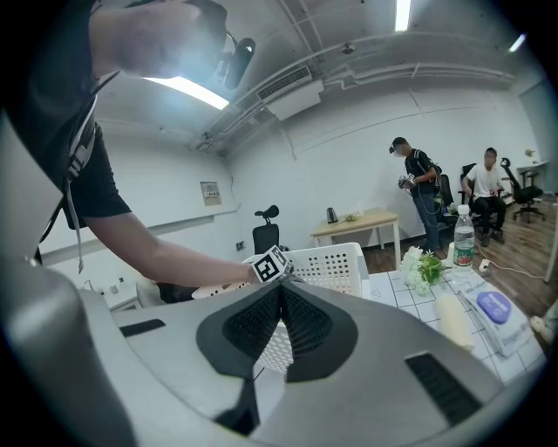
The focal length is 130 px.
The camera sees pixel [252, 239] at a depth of 3.39 m.
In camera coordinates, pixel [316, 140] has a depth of 2.28 m.
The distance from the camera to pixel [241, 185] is 3.28 m.
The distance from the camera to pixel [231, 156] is 3.28 m.
